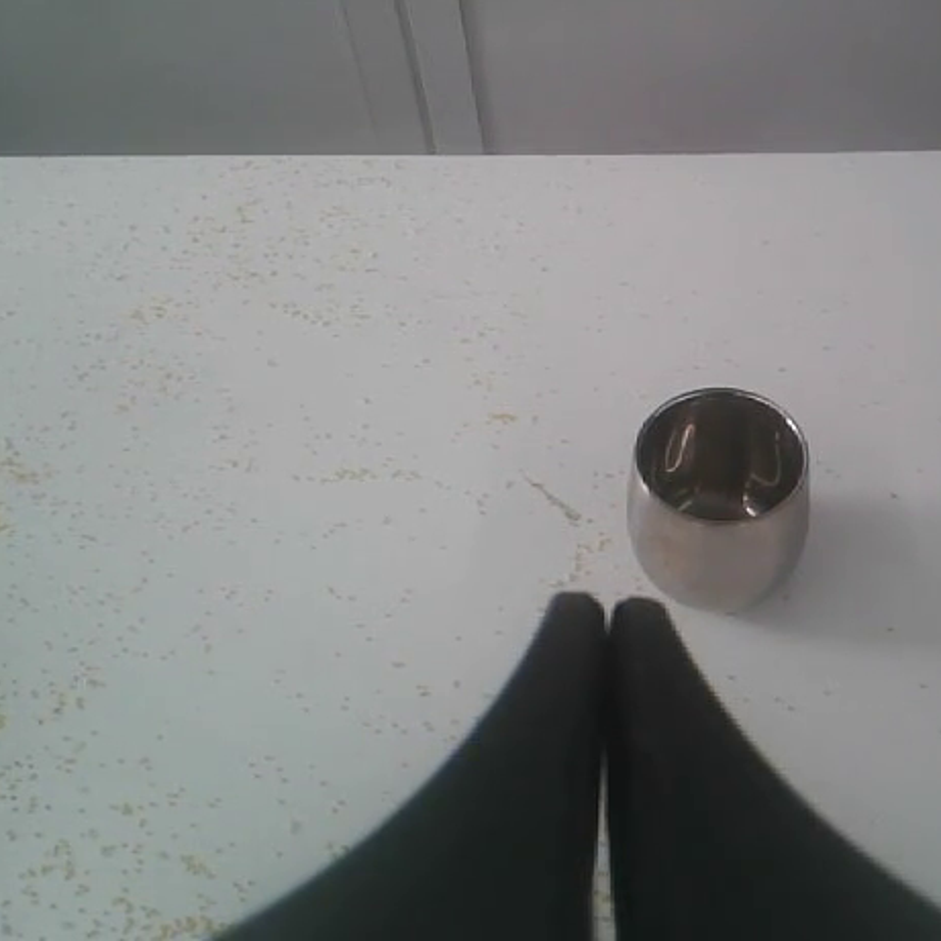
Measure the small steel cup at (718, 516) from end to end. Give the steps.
Real size ≈ 9.1 cm
Opposite edges: (718, 388), (718, 609)
Apparent size = 609 - 388 = 221 px
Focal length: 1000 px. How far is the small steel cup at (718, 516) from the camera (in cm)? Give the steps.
Depth = focal length × real size / apparent size = 1000 × 9.1 / 221 = 41.2 cm
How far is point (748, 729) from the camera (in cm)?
39.8
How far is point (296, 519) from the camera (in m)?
0.478
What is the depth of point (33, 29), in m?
1.075
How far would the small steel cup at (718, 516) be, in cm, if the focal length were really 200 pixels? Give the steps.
Depth = focal length × real size / apparent size = 200 × 9.1 / 221 = 8.2 cm
